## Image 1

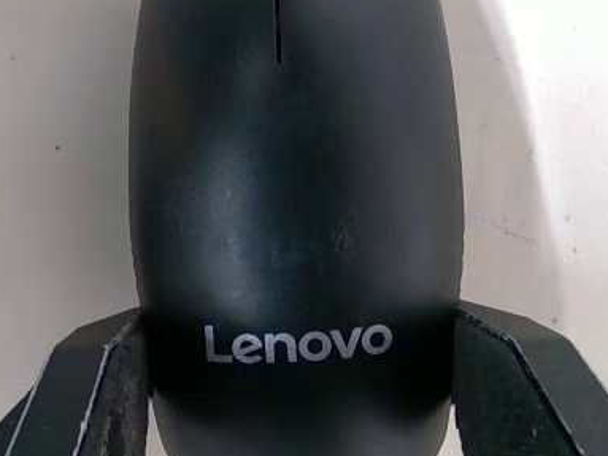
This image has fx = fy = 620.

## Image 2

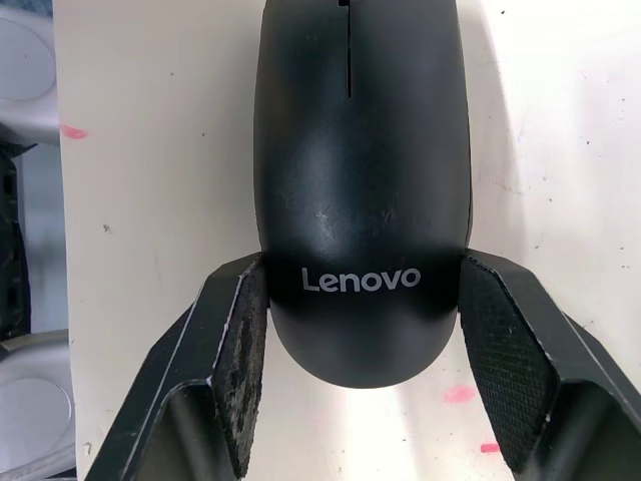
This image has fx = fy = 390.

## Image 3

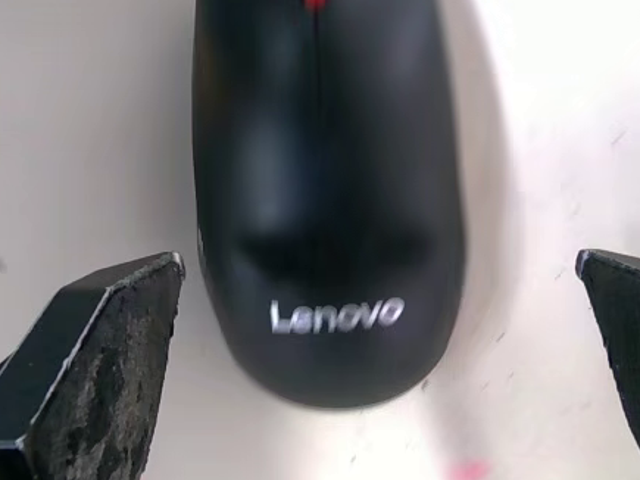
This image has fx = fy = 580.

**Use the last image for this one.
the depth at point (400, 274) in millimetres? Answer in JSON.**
{"value_mm": 121}

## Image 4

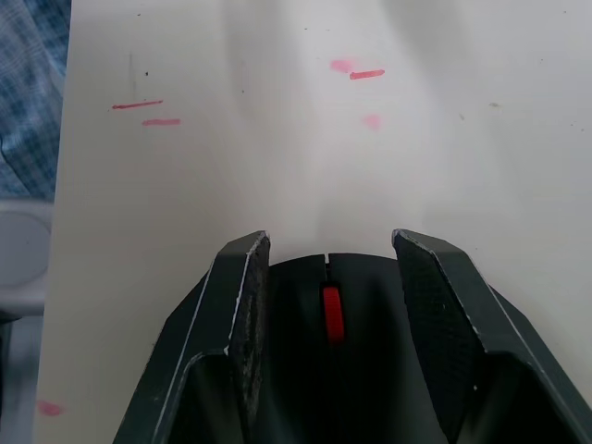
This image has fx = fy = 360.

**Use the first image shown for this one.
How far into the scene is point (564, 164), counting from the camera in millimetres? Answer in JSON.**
{"value_mm": 133}

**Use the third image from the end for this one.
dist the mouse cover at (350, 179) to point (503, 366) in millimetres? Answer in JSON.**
{"value_mm": 46}

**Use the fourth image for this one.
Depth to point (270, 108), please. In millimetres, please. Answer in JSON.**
{"value_mm": 153}

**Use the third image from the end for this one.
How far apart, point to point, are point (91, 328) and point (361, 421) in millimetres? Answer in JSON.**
{"value_mm": 93}

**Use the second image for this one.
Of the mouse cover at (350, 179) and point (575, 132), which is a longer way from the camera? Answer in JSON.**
{"value": "point (575, 132)"}

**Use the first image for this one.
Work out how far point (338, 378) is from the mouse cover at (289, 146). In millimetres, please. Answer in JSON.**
{"value_mm": 32}

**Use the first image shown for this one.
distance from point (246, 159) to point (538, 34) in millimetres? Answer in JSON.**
{"value_mm": 80}

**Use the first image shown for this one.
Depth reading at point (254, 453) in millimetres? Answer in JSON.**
{"value_mm": 86}

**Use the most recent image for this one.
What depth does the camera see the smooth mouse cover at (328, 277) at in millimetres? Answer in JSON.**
{"value_mm": 106}

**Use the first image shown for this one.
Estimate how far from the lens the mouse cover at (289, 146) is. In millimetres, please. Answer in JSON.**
{"value_mm": 87}

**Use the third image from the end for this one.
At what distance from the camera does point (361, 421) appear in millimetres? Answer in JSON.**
{"value_mm": 127}

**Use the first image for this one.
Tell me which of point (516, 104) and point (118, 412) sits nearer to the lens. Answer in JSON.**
{"value": "point (118, 412)"}

